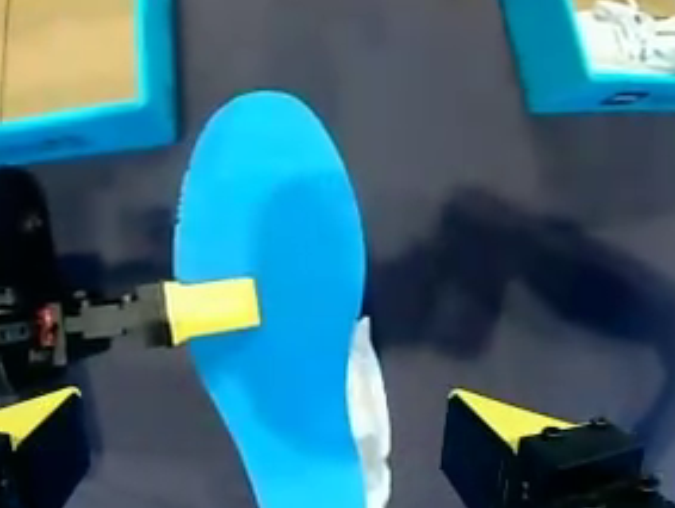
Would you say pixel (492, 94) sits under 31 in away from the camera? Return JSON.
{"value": true}
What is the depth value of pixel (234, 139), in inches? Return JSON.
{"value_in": 9.0}
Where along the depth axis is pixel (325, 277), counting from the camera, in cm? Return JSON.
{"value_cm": 23.1}
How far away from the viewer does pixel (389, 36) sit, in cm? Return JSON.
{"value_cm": 53.9}
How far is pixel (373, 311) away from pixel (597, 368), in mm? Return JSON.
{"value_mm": 314}
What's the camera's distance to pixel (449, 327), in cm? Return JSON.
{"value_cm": 55.0}
